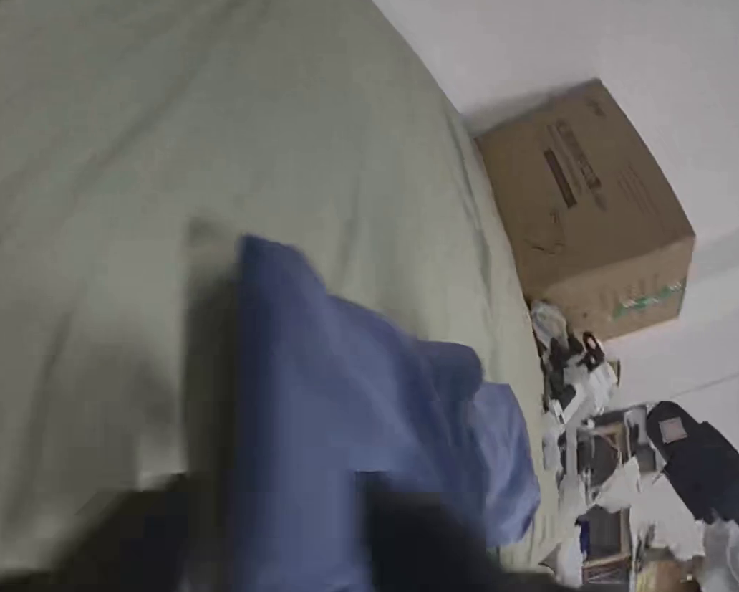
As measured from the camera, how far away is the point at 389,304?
308 millimetres

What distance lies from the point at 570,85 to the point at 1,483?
58.44 inches

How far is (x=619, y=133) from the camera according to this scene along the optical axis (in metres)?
1.010

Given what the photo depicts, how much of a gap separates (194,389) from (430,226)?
371 mm

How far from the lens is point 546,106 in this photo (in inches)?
46.69

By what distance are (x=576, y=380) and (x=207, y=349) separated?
3.291 feet

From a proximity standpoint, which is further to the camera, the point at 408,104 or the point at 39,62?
the point at 408,104

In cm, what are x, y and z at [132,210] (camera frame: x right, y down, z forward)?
(-9.2, -3.5, 14.0)

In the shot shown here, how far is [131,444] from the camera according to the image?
11.2 centimetres

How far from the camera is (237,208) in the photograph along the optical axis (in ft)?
0.641

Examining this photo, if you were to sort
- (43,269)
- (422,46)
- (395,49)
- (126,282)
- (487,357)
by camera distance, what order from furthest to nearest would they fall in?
(422,46) → (395,49) → (487,357) → (126,282) → (43,269)

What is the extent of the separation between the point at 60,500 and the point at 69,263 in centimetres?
7.9

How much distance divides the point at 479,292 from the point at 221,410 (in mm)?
474

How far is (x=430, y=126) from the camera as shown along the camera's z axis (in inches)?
27.54

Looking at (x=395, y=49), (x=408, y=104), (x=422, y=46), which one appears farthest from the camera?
(x=422, y=46)

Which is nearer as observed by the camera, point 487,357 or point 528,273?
point 487,357

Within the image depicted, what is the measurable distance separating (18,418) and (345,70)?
1.504ft

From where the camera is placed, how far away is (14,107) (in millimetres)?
102

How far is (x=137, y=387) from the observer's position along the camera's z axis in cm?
12.1

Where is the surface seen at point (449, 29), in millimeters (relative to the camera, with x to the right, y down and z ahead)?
(251, -715, 961)

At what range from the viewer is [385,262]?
0.326 m

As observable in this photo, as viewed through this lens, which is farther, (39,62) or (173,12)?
(173,12)

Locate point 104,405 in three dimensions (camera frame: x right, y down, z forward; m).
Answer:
(-0.084, 0.036, 0.108)
